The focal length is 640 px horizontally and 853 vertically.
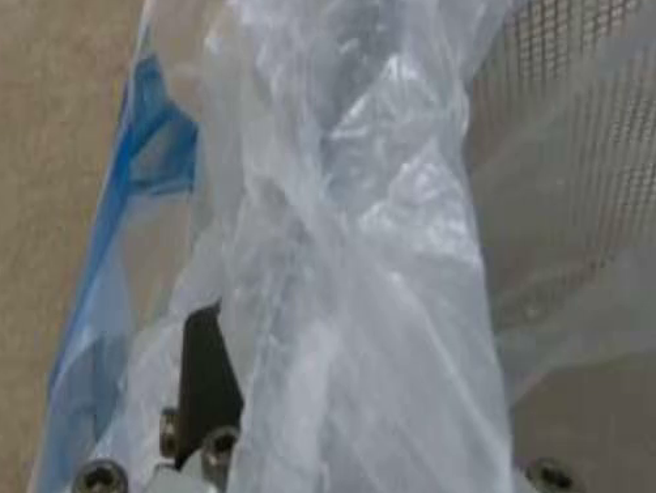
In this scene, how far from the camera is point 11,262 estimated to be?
419 mm

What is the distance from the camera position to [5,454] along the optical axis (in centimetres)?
38.8

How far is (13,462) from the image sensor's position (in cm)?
38.8

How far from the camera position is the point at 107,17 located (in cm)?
48.8

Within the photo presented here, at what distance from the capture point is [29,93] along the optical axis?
1.491 ft
